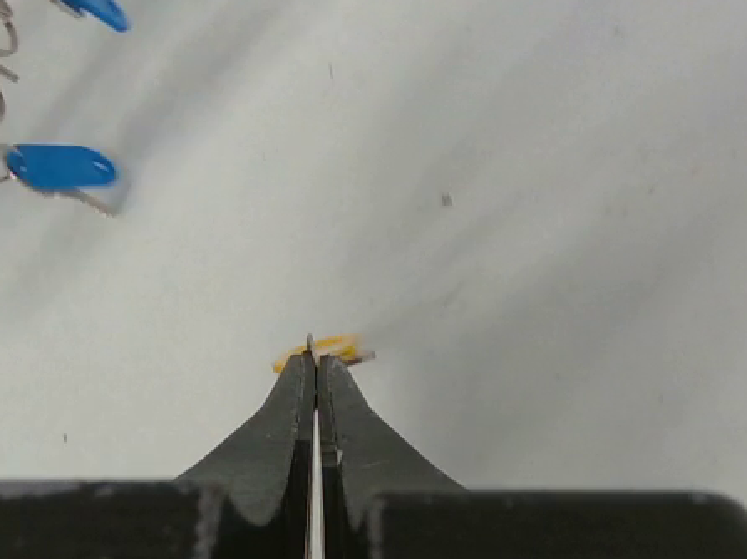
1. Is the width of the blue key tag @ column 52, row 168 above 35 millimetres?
no
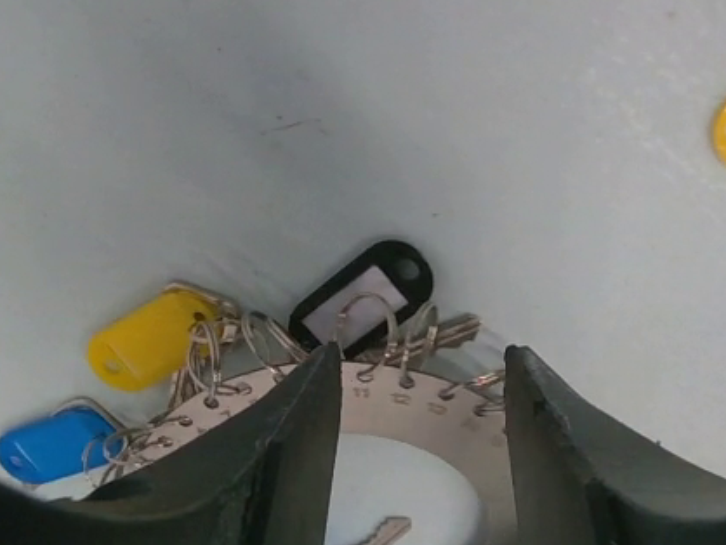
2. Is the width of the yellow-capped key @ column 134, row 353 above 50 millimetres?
no
